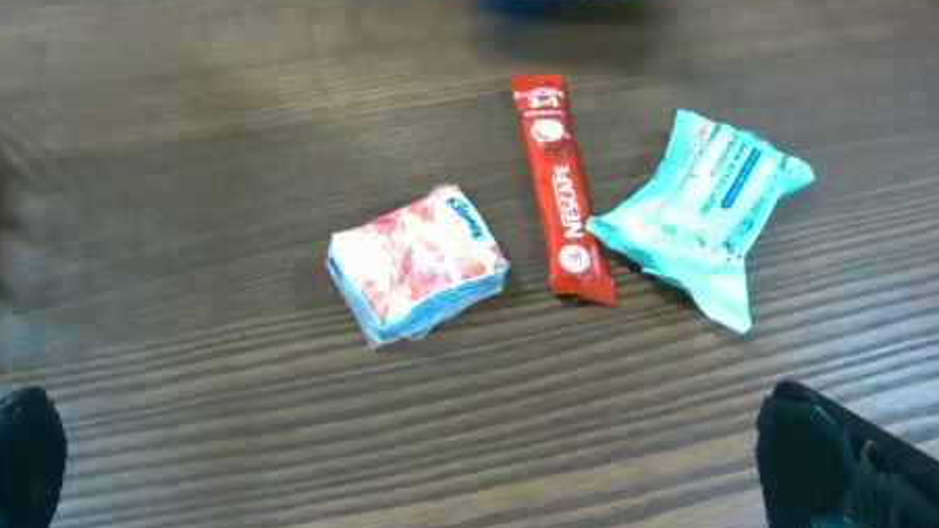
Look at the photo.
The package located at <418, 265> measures 72 mm across.
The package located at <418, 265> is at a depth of 303 mm.
